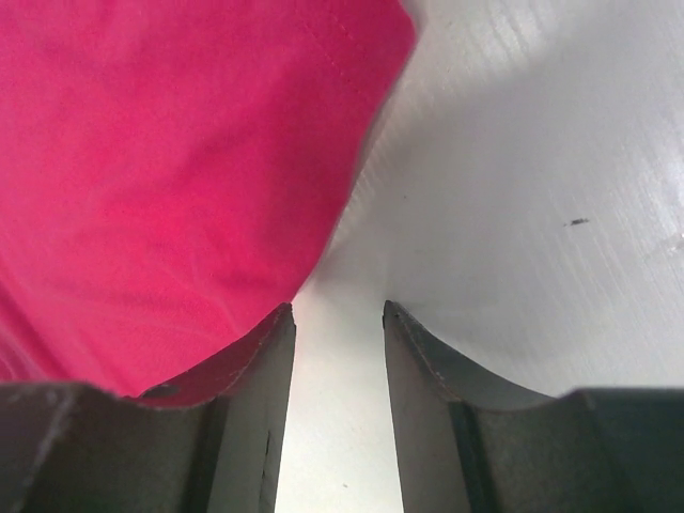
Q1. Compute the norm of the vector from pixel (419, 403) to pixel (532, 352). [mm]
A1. roughly 67 millimetres

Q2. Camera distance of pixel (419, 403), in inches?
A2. roughly 3 inches

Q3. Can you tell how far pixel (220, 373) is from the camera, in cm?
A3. roughly 8 centimetres

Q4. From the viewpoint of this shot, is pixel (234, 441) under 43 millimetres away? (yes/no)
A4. no

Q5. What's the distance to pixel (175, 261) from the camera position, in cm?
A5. roughly 19 centimetres

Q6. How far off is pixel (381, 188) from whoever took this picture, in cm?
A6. roughly 13 centimetres

